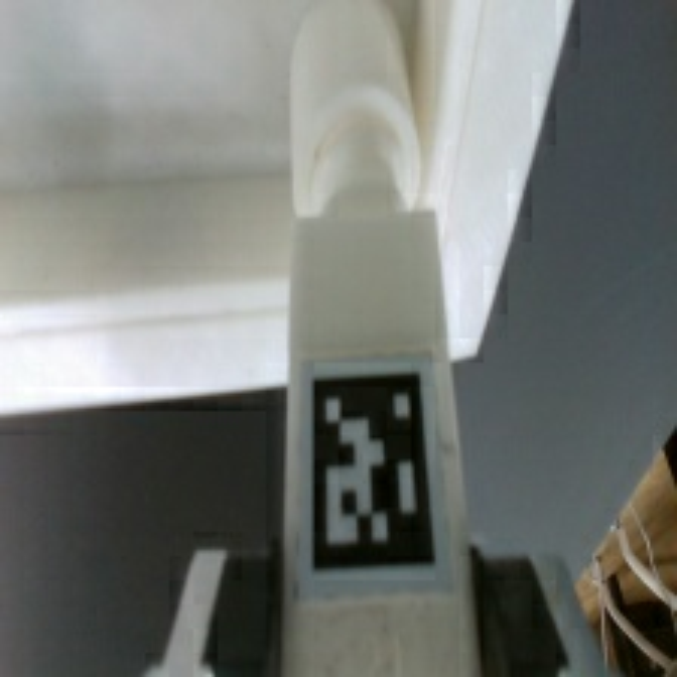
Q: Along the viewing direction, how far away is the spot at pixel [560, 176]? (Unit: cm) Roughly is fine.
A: 17 centimetres
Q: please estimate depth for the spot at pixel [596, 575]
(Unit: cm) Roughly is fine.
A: 224 centimetres
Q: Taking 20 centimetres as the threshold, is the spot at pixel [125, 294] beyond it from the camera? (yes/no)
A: no
